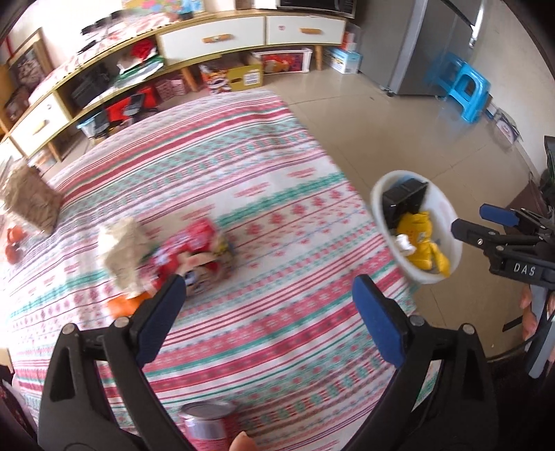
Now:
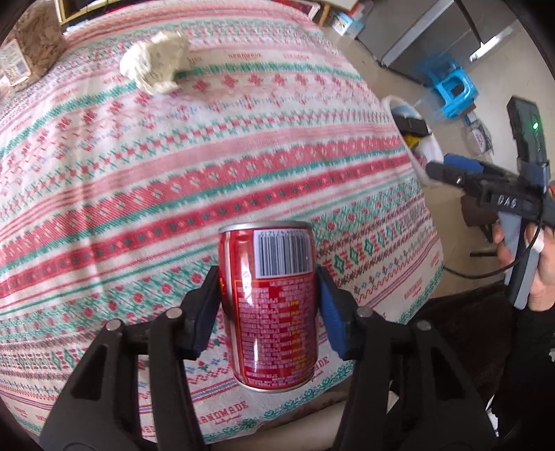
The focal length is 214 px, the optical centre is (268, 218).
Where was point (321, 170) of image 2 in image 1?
[267, 344]
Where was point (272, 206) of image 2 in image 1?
[223, 378]
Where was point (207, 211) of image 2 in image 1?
[180, 380]
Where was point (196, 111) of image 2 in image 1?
hidden
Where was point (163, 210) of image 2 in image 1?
[153, 376]
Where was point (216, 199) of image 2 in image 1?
[184, 373]
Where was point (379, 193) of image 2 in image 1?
[339, 347]
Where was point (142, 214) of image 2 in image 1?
hidden
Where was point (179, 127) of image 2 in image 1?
hidden
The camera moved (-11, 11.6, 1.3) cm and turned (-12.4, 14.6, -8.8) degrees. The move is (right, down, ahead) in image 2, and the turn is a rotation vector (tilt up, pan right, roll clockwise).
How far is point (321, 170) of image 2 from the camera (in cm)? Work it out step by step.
Same point in image 1: (267, 344)
Lens distortion: too large to triangulate
Depth by eye ≈ 17.9 cm
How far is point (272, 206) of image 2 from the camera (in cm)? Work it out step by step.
Same point in image 1: (223, 378)
Lens distortion: too large to triangulate
Depth by eye ≈ 15.8 cm
